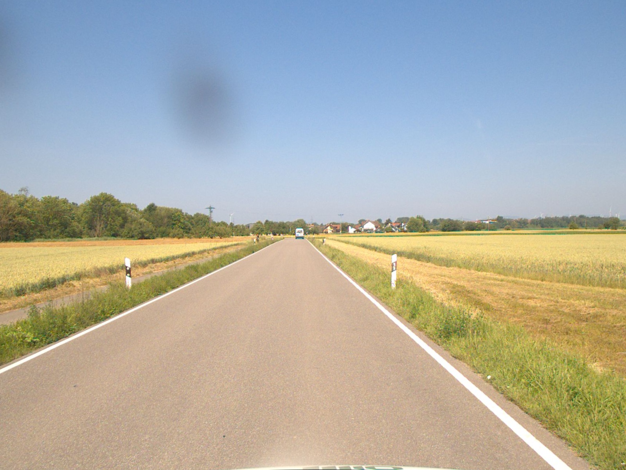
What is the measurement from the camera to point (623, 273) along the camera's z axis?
74.1 feet

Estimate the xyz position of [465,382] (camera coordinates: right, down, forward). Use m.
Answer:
(1.60, 1.47, 6.64)

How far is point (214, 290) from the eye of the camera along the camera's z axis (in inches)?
725

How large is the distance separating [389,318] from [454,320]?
7.83 feet

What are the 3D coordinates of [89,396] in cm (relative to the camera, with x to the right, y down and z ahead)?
(-224, 154, 635)

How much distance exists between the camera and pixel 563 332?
1401cm

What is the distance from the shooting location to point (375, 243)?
76352 mm

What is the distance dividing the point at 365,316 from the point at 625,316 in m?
7.67

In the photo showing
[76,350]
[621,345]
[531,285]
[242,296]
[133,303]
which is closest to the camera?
[76,350]

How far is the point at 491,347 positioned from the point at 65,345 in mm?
6309

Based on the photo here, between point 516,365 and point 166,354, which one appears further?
point 166,354

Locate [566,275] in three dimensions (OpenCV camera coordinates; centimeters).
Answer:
(1020, 155, 2531)

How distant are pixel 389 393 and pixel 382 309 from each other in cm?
703

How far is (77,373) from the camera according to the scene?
7.43 meters

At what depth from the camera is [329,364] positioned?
757 centimetres

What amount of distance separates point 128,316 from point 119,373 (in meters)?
5.95

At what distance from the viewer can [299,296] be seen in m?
15.6

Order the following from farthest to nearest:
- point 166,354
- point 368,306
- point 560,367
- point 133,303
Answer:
point 133,303 → point 368,306 → point 166,354 → point 560,367

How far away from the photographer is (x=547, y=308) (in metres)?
17.8

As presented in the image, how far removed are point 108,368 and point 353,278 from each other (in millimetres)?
15073

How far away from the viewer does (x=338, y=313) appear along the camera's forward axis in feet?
40.1

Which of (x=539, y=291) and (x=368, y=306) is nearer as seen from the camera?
(x=368, y=306)

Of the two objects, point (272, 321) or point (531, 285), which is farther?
point (531, 285)
